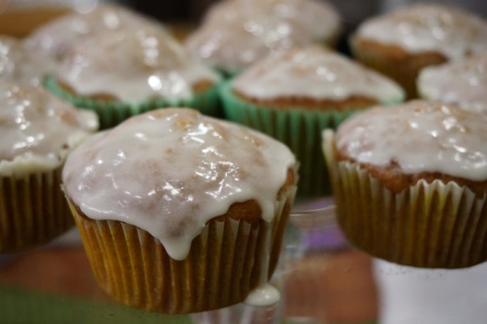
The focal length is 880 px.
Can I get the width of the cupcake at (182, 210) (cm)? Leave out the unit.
6.6
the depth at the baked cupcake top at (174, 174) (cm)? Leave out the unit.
25.8
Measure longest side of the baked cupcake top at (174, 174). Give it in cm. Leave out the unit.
6.9
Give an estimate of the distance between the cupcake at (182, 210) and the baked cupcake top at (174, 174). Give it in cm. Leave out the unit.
1.2
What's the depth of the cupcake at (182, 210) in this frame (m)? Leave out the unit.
0.253
